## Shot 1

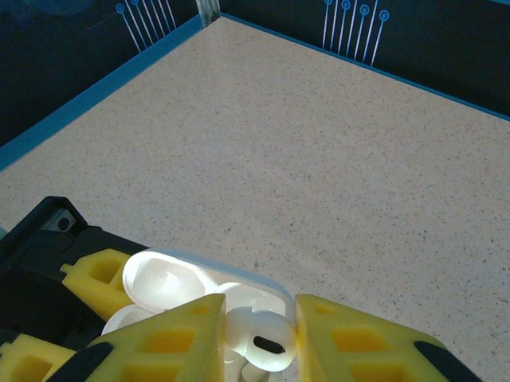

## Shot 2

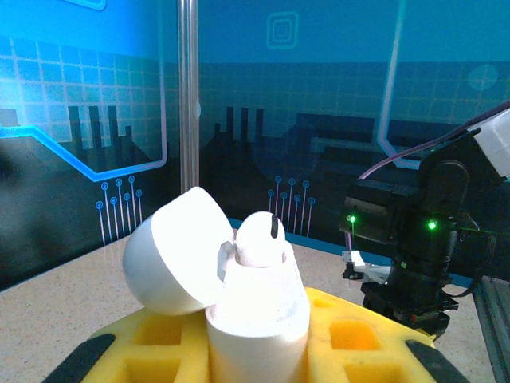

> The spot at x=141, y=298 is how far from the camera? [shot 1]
Approximately 0.106 m.
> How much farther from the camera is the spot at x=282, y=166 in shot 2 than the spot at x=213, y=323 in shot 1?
0.702 m.
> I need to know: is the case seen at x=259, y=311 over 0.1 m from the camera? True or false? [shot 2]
False.
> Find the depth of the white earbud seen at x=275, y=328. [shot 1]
Approximately 0.084 m.
